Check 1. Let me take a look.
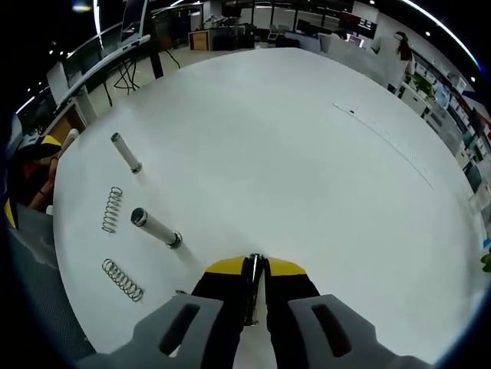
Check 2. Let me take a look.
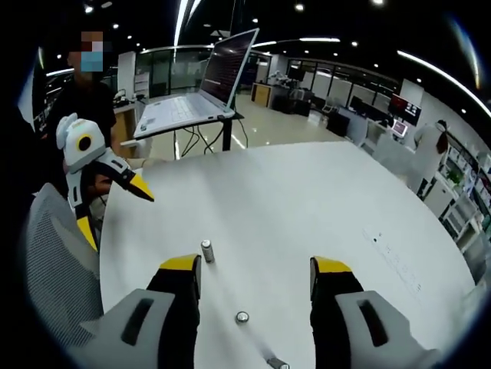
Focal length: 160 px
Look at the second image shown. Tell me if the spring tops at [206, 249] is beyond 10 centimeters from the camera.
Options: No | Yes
Yes

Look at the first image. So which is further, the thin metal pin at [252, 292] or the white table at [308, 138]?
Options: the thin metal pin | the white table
the white table

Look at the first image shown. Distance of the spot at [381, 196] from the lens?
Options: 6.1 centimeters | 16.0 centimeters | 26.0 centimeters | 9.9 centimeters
16.0 centimeters

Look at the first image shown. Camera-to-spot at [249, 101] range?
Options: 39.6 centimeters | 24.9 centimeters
24.9 centimeters

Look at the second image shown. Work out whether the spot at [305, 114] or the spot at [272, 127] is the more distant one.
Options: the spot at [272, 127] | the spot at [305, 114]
the spot at [305, 114]

